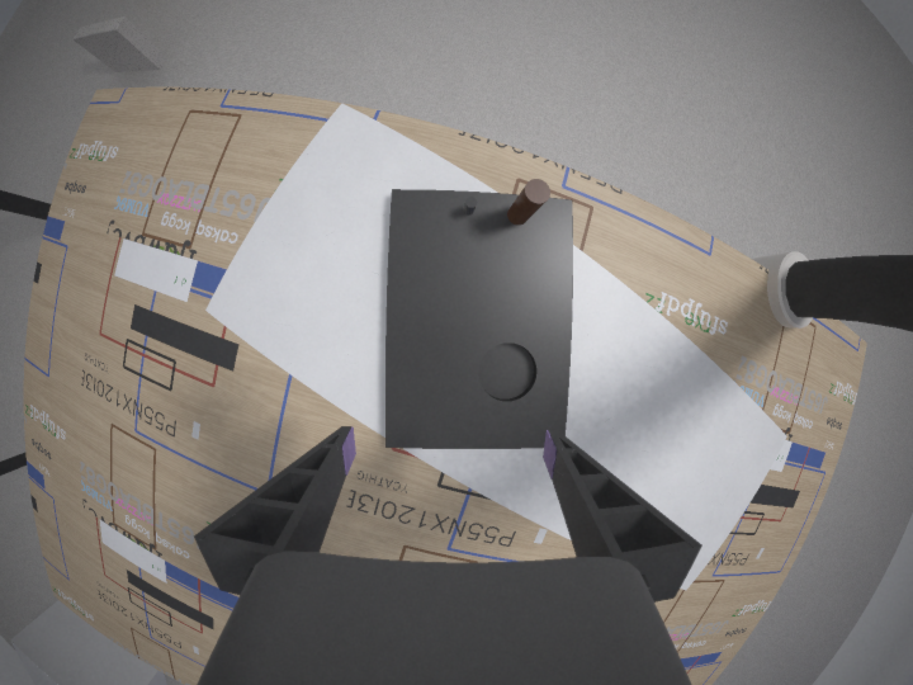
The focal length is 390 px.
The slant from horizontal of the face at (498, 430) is 0 degrees.
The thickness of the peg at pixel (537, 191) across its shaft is 2 cm.
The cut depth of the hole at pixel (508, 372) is 1 cm.
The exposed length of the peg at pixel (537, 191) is 6 cm.
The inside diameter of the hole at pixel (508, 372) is 5 cm.
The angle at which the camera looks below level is 85 degrees.
